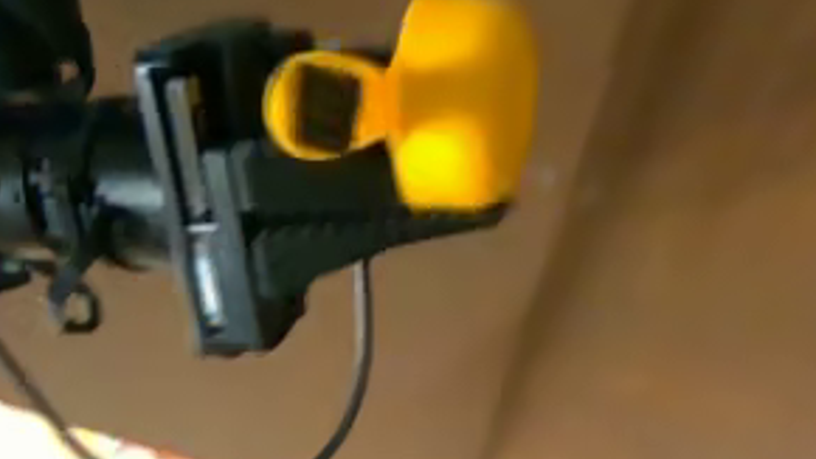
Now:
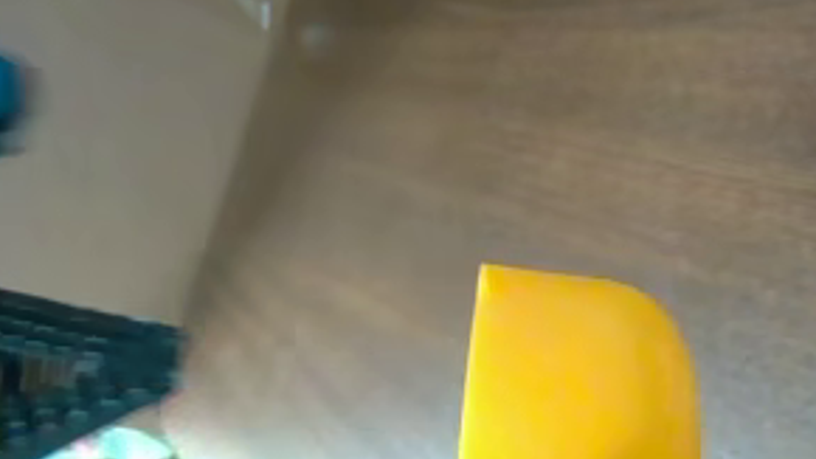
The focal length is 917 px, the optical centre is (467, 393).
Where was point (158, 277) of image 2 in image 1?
[461, 404]
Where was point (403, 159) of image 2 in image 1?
[645, 258]
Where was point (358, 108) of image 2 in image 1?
[615, 230]
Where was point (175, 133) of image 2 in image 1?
[478, 282]
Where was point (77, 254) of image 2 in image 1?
[396, 384]
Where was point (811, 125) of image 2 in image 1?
out of view
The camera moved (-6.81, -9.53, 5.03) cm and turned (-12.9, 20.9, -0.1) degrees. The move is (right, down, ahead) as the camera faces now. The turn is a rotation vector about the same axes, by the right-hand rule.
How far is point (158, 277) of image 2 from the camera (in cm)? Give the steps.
Match in image 1: (461, 404)
Lens distortion: small
Corrected for the turn = (461, 404) rotated by (12.9, -20.9, 0.1) degrees = (104, 185)
Shift in y = 185 − 277 = -92 px
Pixels from centre = 185 − 393 = -208 px
Depth = (focal length × move down − pixels from centre × move ahead) ÷ shift = (917 × (-9.53) − (-208) × 5.03) ÷ (-92) = (-8739.01 − (-1046.24)) ÷ (-92) = -7692.77 ÷ (-92) = 83.6 cm
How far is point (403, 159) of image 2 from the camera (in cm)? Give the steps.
Match in image 1: (645, 258)
Lens distortion: small
Corrected for the turn = (645, 258) rotated by (12.9, -20.9, 0.1) degrees = (306, 35)
Shift in y = 35 − 159 = -124 px
Pixels from centre = 35 − 393 = -358 px
Depth = (focal length × move down − pixels from centre × move ahead) ÷ shift = (917 × (-9.53) − (-358) × 5.03) ÷ (-124) = (-8739.01 − (-1800.74)) ÷ (-124) = -6938.27 ÷ (-124) = 56.0 cm
